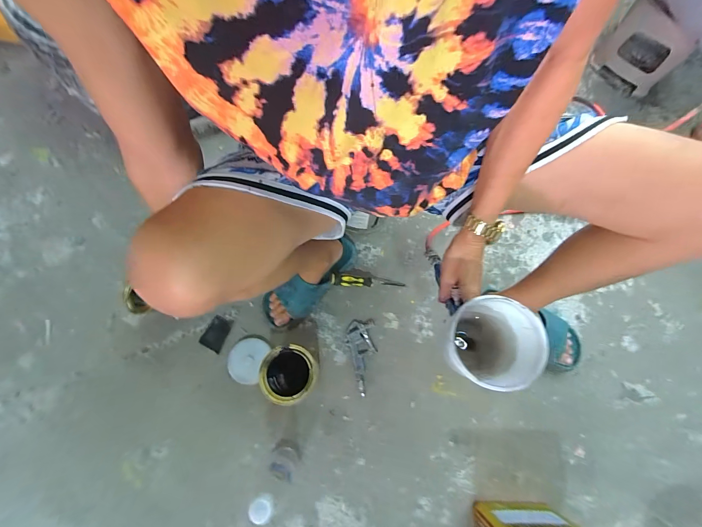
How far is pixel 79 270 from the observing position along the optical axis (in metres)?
0.71

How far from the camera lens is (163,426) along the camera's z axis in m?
0.64

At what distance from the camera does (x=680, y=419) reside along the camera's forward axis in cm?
69.3

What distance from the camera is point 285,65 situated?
20.2 cm

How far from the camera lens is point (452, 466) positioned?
25.53 inches

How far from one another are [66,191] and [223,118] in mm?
816

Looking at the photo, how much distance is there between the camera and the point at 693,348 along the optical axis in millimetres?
738

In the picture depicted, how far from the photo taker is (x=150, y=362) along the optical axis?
684 millimetres

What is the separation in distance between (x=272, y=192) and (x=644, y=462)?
37.28 inches

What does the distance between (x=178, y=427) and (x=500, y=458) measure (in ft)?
2.25

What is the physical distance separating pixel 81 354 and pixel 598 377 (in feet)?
3.84

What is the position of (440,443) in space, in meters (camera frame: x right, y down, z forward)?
(0.195, 0.389, 0.661)

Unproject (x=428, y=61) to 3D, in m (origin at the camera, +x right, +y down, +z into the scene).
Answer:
(0.052, -0.138, 0.208)

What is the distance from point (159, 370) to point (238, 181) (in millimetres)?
572

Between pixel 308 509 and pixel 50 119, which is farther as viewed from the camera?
pixel 50 119

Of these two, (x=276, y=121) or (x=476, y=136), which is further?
(x=476, y=136)

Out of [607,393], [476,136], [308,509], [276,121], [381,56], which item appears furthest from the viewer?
[607,393]

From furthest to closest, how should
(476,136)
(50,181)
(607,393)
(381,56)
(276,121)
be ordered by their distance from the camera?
(50,181) > (607,393) > (476,136) > (276,121) > (381,56)

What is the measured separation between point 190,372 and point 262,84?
2.190ft

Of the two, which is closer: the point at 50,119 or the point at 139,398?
the point at 139,398

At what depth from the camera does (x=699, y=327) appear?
2.495 ft

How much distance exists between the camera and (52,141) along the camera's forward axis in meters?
0.81

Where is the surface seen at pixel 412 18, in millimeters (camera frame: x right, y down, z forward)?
(35, -140, 175)
